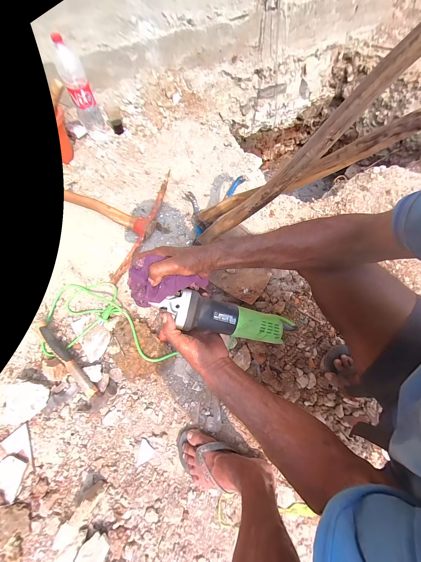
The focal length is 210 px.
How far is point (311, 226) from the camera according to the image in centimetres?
33.7

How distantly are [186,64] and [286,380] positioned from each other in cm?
137.8

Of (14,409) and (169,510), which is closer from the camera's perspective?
(169,510)

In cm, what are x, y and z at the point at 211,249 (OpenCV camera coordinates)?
(0.2, -5.3, 35.1)

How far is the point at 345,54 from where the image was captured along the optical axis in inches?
68.19

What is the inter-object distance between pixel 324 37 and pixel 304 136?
2.043 ft

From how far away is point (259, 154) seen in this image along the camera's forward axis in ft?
6.215

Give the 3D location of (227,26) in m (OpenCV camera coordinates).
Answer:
(0.079, -1.155, 0.961)

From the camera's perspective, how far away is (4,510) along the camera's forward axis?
54.8 centimetres

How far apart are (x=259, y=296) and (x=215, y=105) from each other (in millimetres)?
1201

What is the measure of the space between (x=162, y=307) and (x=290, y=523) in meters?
0.614

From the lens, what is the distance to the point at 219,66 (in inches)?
42.13

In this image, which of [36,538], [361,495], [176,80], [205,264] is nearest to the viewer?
[361,495]

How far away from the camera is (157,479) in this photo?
21.85 inches

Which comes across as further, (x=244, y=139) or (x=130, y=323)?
(x=244, y=139)

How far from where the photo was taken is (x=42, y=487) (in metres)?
0.580

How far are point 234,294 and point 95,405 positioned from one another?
511 millimetres

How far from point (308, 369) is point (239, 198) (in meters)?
0.527

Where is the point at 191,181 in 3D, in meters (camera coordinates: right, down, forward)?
(-0.077, -0.402, 0.855)

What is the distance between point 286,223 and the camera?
0.841 metres

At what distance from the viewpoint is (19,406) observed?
59.9 centimetres

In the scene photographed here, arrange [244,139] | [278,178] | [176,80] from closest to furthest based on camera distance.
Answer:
1. [278,178]
2. [176,80]
3. [244,139]
